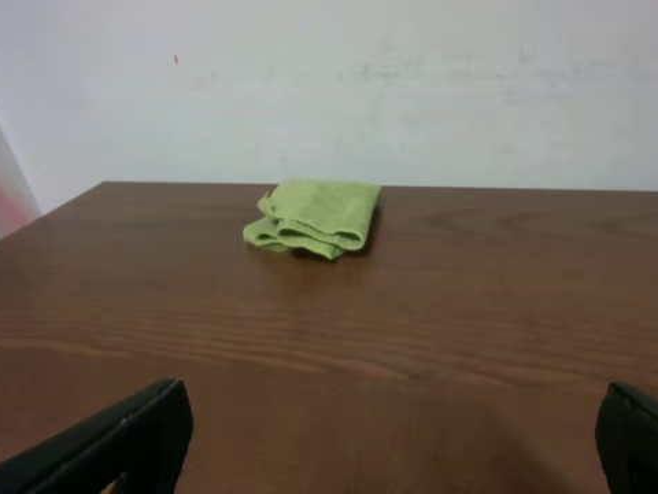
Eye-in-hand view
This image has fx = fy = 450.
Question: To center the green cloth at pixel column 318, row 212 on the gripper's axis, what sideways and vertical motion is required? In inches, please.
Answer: The gripper should go 3.0 inches to the left and 4.1 inches down.

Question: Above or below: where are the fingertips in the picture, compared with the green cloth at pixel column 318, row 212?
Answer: In the picture, the fingertips are below the green cloth at pixel column 318, row 212.

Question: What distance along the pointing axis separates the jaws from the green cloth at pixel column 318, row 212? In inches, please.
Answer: 14.9 inches ahead.

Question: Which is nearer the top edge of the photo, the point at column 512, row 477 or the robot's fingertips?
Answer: The robot's fingertips are nearer the top of the photo than the point at column 512, row 477.

